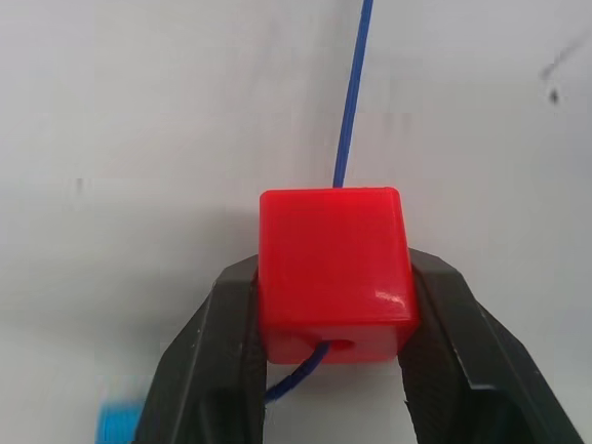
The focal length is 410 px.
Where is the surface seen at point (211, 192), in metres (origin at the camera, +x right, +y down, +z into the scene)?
(-0.024, -0.008, 0.113)

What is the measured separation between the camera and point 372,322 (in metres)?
0.071

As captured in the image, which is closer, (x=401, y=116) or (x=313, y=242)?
(x=313, y=242)

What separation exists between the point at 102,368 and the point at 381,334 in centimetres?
6.9

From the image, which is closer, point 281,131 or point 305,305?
point 305,305

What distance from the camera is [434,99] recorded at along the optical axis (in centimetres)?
11.9

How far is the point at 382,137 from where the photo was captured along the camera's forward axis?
0.117 meters

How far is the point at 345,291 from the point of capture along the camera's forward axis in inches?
2.89

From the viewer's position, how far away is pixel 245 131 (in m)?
0.119

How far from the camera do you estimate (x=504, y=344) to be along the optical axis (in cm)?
6.4

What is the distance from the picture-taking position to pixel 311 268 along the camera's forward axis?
7.6cm

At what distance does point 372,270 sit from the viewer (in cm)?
7.5

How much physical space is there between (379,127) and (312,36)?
0.037 m

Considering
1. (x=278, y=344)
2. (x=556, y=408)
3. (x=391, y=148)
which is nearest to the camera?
(x=556, y=408)

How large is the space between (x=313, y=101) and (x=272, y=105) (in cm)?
1.2

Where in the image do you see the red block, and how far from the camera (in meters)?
(339, 270), 0.075 meters

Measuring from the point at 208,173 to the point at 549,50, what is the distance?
4.40 inches

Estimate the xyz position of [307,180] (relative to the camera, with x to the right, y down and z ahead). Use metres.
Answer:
(0.003, -0.012, 0.114)
